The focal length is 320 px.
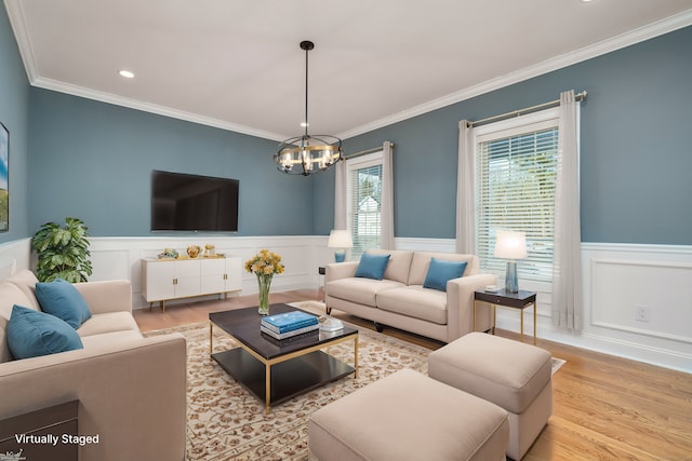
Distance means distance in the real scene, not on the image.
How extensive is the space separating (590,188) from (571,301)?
1.09 m

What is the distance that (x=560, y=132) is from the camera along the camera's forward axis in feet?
10.2

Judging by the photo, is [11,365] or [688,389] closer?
[11,365]

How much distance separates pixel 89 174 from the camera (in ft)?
13.3

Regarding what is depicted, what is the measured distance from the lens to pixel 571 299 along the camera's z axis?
9.94 feet

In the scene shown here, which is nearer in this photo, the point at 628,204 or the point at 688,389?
the point at 688,389

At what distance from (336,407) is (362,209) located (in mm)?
4288

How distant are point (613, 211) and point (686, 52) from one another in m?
1.35

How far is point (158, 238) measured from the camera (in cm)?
455

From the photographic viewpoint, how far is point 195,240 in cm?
488

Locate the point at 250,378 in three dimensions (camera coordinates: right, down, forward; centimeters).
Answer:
(-67, 104, 225)

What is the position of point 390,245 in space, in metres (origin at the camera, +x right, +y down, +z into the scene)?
(0.67, 0.22, 4.73)

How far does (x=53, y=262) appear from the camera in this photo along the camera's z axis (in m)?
3.31

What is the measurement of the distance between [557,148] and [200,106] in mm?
4428

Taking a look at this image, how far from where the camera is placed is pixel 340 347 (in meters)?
3.03

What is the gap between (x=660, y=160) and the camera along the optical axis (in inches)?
106

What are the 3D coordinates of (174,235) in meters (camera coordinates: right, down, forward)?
(-2.52, 0.08, 4.70)

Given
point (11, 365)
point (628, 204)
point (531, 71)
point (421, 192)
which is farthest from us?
point (421, 192)

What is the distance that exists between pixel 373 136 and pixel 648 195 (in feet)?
11.5

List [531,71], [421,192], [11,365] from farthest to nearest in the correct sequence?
1. [421,192]
2. [531,71]
3. [11,365]

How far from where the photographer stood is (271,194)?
19.0ft

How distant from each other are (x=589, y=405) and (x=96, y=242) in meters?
5.26
